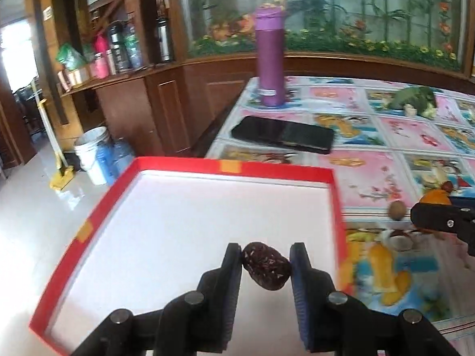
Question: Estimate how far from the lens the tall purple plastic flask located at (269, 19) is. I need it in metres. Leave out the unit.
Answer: 0.418

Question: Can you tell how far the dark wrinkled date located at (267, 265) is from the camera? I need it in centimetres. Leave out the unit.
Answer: 11.4

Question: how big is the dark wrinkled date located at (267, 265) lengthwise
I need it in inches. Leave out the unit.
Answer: 1.0

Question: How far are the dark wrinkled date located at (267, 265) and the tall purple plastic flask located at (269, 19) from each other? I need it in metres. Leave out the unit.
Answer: 0.480

